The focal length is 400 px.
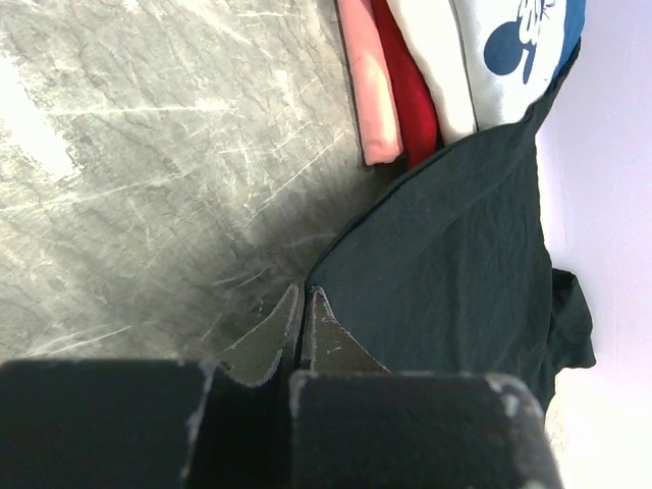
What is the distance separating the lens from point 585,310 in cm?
60.7

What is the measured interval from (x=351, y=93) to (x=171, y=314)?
0.194 meters

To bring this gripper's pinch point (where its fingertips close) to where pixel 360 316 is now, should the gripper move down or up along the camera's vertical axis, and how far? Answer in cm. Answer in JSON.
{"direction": "down", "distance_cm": 2.9}

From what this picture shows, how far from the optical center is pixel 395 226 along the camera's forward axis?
25.5 centimetres

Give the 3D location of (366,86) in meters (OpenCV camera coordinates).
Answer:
(0.029, -0.110, 0.272)

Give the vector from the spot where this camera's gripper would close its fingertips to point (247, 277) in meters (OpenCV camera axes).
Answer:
(-0.042, 0.001, 0.100)

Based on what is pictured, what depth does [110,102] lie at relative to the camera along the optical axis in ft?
0.607

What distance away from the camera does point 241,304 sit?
9.84 inches

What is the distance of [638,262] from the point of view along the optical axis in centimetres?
53.7

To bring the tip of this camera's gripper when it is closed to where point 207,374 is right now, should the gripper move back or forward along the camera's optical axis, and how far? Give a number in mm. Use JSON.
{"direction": "back", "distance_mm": 111}

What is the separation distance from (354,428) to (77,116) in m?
0.199

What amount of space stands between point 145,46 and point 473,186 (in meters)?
0.227

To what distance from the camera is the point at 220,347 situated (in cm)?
24.4

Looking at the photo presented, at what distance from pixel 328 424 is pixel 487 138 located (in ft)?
0.948

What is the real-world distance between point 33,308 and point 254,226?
119 mm

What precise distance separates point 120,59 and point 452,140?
0.211m

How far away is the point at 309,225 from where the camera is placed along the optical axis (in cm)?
27.8

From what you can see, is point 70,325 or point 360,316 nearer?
point 70,325

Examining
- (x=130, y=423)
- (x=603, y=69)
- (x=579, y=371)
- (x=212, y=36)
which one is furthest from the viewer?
(x=579, y=371)

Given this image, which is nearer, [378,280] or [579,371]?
[378,280]

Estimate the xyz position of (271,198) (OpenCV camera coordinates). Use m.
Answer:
(-0.034, -0.031, 0.254)

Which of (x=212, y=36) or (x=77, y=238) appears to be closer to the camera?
(x=77, y=238)

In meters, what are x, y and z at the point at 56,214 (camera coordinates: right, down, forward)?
(-0.120, -0.015, 0.177)

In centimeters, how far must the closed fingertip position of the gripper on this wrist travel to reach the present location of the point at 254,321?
12.0

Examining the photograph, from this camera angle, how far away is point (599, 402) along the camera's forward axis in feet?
2.449

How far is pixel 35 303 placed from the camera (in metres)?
0.176

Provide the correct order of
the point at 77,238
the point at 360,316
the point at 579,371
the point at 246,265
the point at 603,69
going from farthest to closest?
the point at 579,371
the point at 603,69
the point at 360,316
the point at 246,265
the point at 77,238
